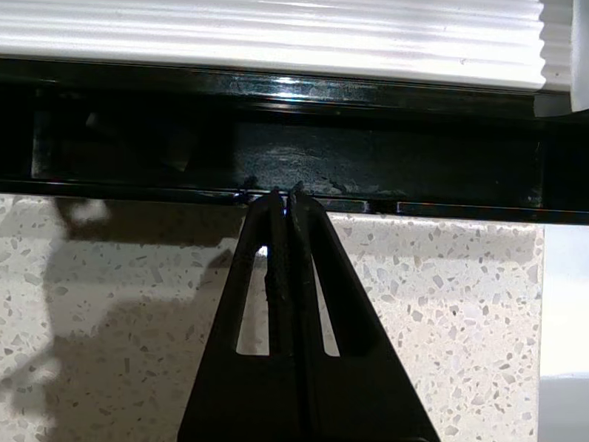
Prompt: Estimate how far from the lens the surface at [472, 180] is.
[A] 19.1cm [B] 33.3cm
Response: [A] 19.1cm

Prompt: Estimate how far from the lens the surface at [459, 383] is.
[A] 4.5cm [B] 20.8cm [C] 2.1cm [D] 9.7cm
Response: [B] 20.8cm

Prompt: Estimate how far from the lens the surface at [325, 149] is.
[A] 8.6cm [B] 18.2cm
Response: [B] 18.2cm

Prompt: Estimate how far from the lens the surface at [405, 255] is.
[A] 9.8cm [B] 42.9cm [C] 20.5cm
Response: [C] 20.5cm

